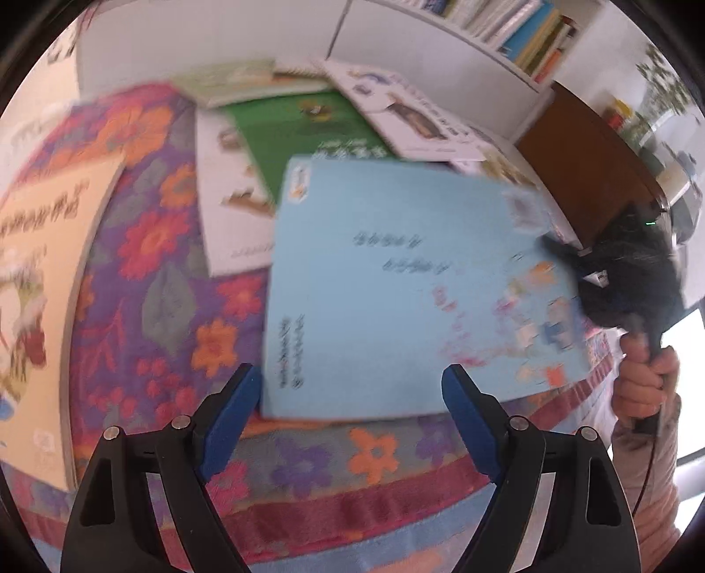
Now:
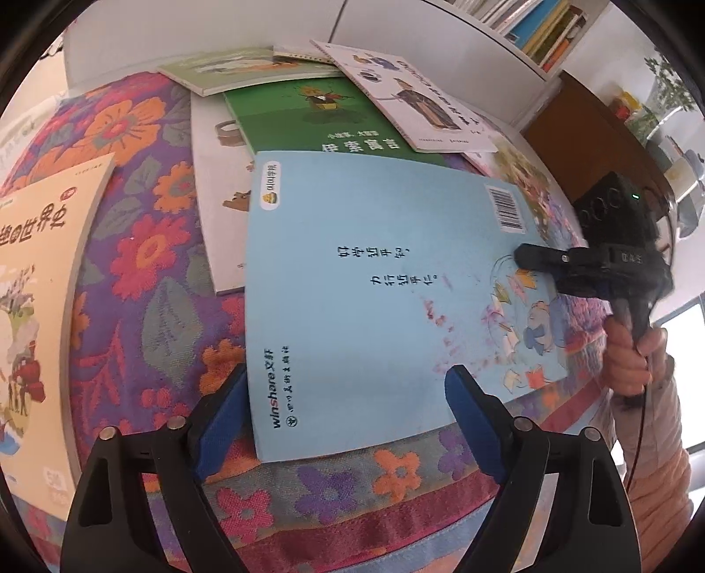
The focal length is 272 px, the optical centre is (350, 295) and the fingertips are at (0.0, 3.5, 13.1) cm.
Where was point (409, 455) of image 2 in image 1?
[386, 437]
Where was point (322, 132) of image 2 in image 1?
[314, 141]
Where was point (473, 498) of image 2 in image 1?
[455, 489]
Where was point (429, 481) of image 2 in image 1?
[407, 465]
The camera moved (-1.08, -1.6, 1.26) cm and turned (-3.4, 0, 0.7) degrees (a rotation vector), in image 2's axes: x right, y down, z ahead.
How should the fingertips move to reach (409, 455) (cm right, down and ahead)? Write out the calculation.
In image 1: (386, 437)
Lens distortion: too large to triangulate
Depth ≈ 11.8 cm
Right of the camera ≈ 3.0 cm
Down from the camera ≈ 8.1 cm
Offset = (right, down, depth) - fingertips = (3.0, 8.1, 11.8) - (0.0, 3.5, 13.1) = (3.0, 4.6, -1.3) cm
Between the fingers? no
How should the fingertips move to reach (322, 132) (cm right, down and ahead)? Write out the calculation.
In image 1: (314, 141)
Lens distortion: too large to triangulate
Depth ≈ 18.0 cm
Right of the camera ≈ -2.1 cm
Down from the camera ≈ -12.5 cm
Offset = (right, down, depth) - fingertips = (-2.1, -12.5, 18.0) - (0.0, 3.5, 13.1) = (-2.1, -16.0, 4.9) cm
Between the fingers? no
